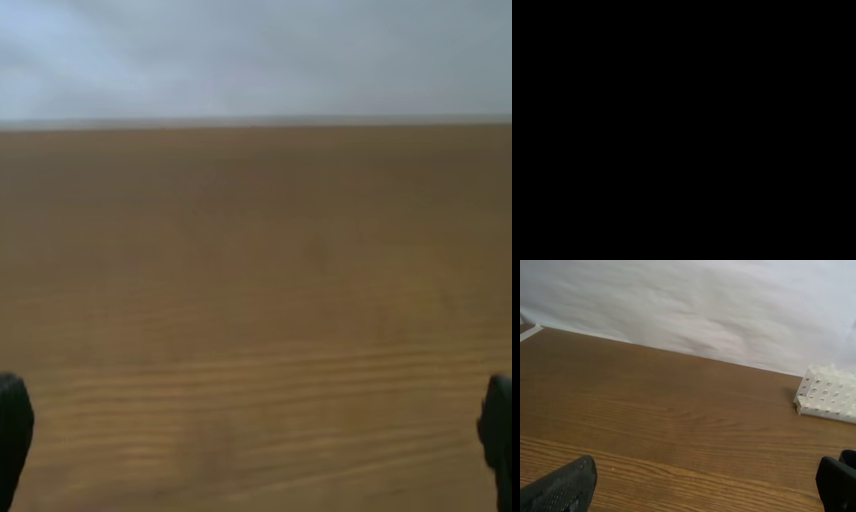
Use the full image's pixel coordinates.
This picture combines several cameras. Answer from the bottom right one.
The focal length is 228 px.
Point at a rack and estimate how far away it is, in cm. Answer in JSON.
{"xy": [848, 396], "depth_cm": 45.1}
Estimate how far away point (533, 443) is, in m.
0.307
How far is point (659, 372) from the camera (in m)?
0.535
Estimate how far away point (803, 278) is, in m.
0.518
